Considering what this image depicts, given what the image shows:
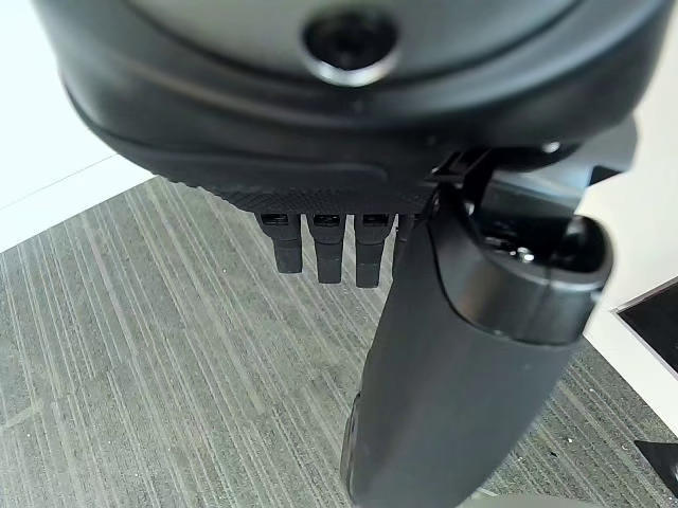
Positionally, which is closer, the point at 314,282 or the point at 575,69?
the point at 575,69

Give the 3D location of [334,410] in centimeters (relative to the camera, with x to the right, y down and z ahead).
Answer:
(-3.5, 26.4, 59.4)

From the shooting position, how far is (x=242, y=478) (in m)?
0.557

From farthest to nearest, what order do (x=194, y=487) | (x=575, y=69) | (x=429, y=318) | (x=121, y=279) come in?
(x=121, y=279) → (x=194, y=487) → (x=429, y=318) → (x=575, y=69)

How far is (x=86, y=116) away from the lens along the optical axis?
0.056 m

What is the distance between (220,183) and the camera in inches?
2.61

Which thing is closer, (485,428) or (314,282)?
(485,428)

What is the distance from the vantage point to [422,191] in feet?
0.235

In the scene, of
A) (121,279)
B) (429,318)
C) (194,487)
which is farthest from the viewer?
(121,279)

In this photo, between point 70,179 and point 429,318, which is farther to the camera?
point 70,179

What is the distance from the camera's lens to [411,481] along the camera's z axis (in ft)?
0.263

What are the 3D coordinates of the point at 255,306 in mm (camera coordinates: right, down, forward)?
(-202, 83, 671)

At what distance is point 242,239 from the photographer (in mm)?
736

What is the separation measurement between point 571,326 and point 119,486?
2.481 feet

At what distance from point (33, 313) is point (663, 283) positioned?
111.2 centimetres

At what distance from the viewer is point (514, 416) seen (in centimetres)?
6.3

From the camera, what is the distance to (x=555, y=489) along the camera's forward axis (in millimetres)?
521

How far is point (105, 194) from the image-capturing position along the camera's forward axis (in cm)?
79.1

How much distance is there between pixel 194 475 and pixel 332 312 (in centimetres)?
36.6

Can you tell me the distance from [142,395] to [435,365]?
2.337ft

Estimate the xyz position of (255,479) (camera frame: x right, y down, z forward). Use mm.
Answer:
(-167, 366, 556)

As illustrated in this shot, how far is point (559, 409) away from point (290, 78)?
699mm

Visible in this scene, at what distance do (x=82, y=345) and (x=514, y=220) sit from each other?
0.832m
